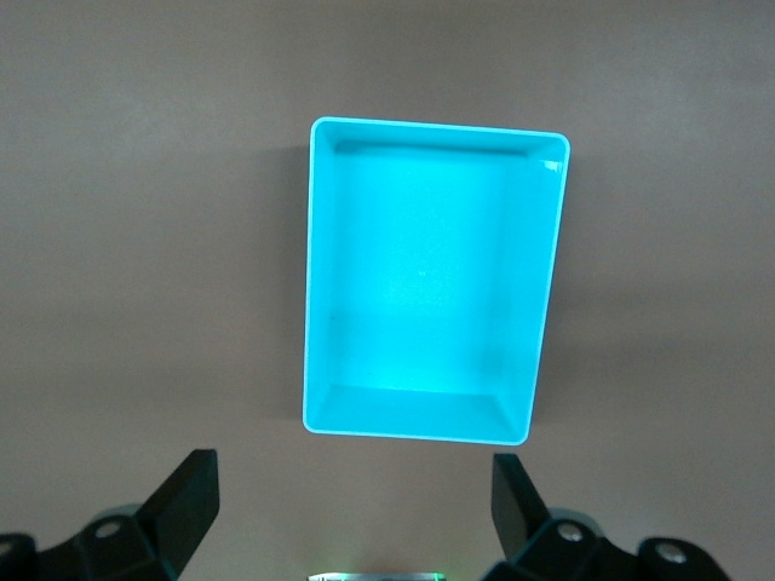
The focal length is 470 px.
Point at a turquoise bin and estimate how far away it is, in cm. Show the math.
Position in the image: (317, 277)
Edge pixels: (420, 438), (441, 124)
Span in the image = √((441 − 420)² + (438 − 124)²) = 315 px
True span ≈ 31.6 cm
Depth = focal length × true span ÷ span in the image = 470 × 31.6 ÷ 315 = 47.1 cm
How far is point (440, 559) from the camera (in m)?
0.634
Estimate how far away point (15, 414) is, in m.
0.592
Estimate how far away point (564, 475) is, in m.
0.602
